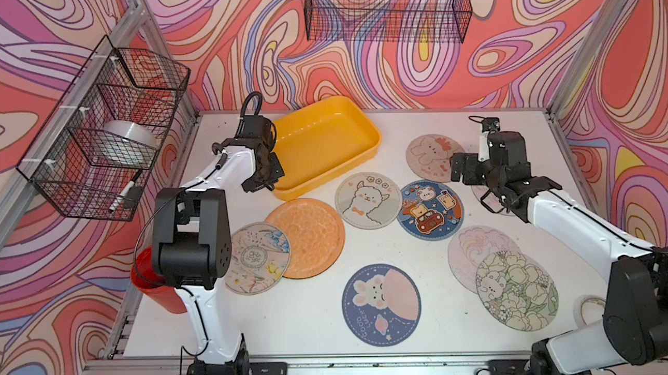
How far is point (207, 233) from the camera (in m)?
0.52
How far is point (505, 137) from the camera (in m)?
0.69
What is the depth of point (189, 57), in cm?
110.4
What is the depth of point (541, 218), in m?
0.60
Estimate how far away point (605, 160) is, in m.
1.02
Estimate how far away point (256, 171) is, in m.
0.74
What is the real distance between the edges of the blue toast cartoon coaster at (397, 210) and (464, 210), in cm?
17.9
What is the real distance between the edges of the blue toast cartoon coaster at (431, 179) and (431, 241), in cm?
17.5
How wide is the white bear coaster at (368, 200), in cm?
18.2
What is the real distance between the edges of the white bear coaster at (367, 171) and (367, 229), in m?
0.17
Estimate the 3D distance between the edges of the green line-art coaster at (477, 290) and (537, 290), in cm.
13.9
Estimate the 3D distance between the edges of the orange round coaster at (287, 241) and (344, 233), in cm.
14.2
